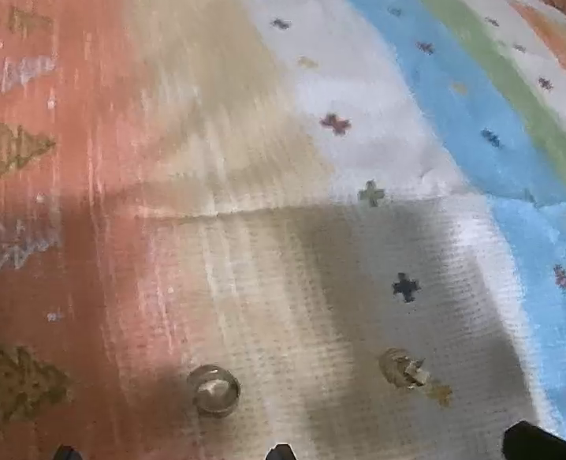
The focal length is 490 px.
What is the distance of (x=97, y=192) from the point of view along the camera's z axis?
22.6 cm

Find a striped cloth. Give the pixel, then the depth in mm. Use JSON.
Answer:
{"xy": [243, 152], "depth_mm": 269}

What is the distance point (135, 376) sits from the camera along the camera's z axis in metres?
0.180

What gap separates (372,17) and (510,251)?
0.247m

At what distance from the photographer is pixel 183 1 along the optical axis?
34.8cm

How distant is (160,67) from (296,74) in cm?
9.1

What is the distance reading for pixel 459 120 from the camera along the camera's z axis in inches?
13.99

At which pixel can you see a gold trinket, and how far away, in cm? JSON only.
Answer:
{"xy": [403, 368], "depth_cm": 22.2}

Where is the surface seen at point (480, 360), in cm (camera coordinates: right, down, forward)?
(10.8, 6.2, 23.8)

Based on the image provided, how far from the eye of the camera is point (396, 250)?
26.0 cm

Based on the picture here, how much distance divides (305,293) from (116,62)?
188mm

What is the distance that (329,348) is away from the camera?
21.7 cm

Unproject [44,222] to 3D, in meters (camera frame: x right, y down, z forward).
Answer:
(-0.110, -0.007, 0.207)

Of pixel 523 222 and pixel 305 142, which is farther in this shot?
pixel 523 222

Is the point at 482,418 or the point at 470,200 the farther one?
the point at 470,200

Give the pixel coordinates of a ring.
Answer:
(213,389)

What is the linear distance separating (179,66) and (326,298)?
176mm

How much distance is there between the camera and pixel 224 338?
0.667ft

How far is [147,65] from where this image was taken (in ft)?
0.959

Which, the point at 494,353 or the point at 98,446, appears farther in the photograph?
the point at 494,353
